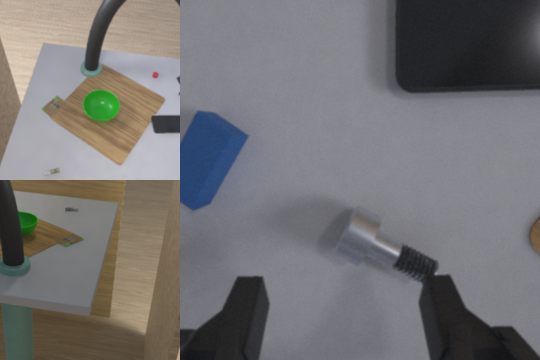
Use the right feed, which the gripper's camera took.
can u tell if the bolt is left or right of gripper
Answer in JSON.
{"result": "right"}

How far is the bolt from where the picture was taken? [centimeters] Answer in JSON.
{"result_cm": 17.1}

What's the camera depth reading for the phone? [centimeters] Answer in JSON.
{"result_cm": 16.1}

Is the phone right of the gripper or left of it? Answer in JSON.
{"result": "right"}

